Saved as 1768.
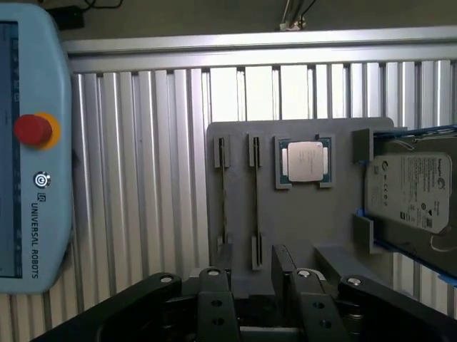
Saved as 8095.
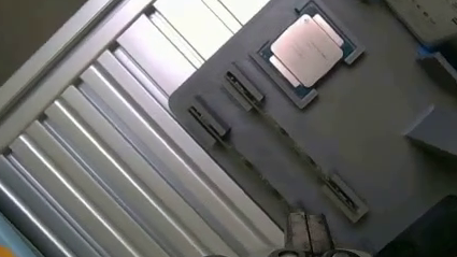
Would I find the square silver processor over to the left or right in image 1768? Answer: Right.
